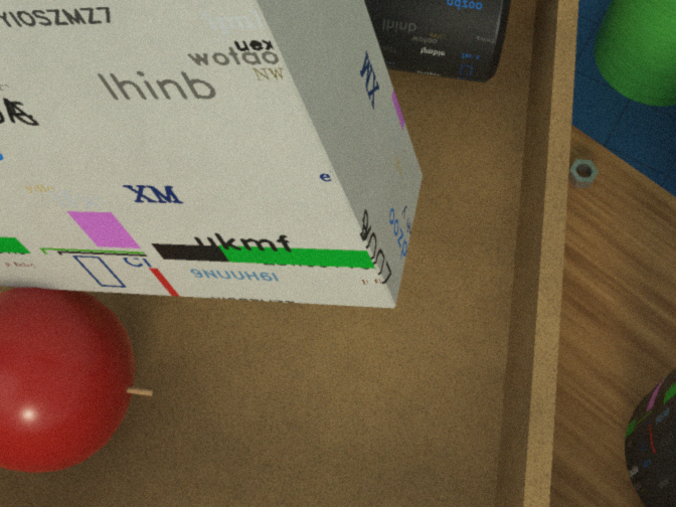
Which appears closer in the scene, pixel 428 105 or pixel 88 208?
pixel 88 208

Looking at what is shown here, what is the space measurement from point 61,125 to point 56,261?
93 millimetres

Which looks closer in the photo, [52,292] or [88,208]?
[88,208]

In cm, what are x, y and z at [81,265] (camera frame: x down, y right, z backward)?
(0.4, -9.5, -36.4)

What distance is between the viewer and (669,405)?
0.370 metres

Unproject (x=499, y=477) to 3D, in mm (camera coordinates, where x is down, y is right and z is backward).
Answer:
(97, 70, -414)

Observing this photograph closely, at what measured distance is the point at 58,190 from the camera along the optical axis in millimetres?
319

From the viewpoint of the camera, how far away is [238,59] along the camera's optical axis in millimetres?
242

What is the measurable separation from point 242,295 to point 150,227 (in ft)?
0.155

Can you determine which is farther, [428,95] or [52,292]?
[428,95]

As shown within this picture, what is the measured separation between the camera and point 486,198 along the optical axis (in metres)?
0.481

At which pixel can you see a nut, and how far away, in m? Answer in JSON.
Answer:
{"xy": [586, 169], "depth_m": 0.489}

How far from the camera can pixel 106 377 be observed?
1.242ft

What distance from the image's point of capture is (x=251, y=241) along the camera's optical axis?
321mm

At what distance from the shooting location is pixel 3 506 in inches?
16.32

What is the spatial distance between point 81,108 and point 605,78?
1.081 ft

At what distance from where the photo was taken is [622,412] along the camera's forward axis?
43.8 centimetres

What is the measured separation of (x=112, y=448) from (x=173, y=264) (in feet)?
0.394
